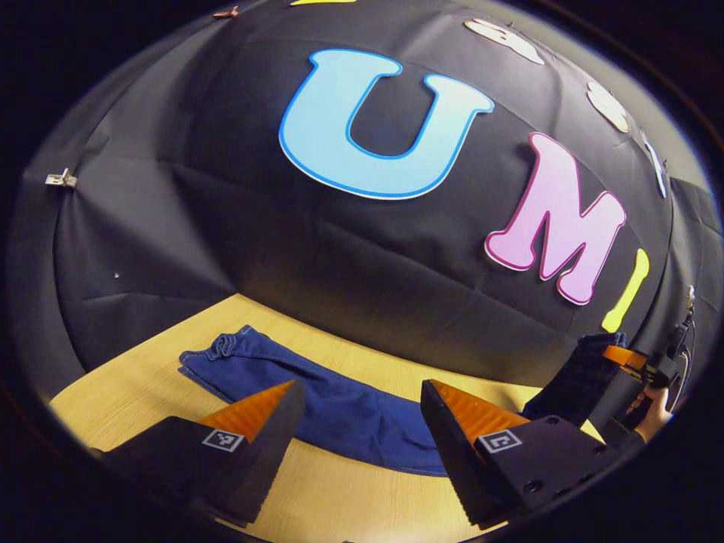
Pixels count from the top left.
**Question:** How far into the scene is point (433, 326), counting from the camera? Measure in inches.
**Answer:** 19.6 in

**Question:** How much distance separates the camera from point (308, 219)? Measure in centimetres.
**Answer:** 40.8 cm

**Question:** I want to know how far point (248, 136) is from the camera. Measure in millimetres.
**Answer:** 331 mm

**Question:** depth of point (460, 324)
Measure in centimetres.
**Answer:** 48.7 cm

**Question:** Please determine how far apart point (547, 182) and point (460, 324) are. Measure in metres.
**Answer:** 0.390 m

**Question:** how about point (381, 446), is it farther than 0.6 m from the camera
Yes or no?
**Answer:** no

